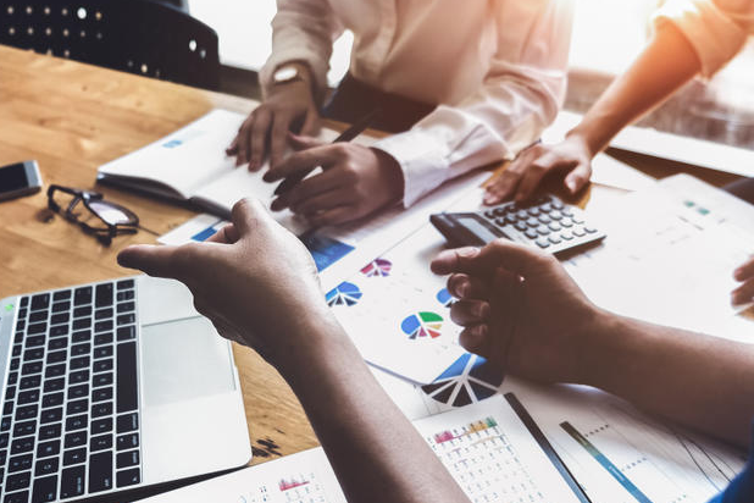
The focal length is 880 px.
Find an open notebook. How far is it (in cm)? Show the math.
Position in the image: (194, 166)
Endpoints: (99, 171), (360, 139)
Apparent size = √((360 - 99)² + (171 - 139)²) = 263 px
Real size ≈ 28.1 cm
Depth = focal length · real size / apparent size = 880 · 28.1 / 263 = 94.0 cm
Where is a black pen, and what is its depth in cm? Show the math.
Position in the image: (336, 141)
Endpoints: (273, 195), (378, 109)
Apparent size = √((378 - 273)² + (195 - 109)²) = 136 px
Real size ≈ 15.5 cm
Depth = focal length · real size / apparent size = 880 · 15.5 / 136 = 100.3 cm
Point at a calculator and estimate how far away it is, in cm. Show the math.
Position in the image: (521, 226)
Endpoints: (430, 221), (605, 235)
Apparent size = √((605 - 430)² + (235 - 221)²) = 176 px
Real size ≈ 16.7 cm
Depth = focal length · real size / apparent size = 880 · 16.7 / 176 = 83.5 cm
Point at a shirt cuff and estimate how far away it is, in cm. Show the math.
Position in the image: (704, 31)
Endpoints: (669, 0), (733, 57)
Apparent size = √((733 - 669)² + (57 - 0)²) = 86 px
Real size ≈ 11.0 cm
Depth = focal length · real size / apparent size = 880 · 11.0 / 86 = 112.6 cm
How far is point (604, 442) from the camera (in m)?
0.635
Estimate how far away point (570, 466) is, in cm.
61.6
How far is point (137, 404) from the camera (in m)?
0.656
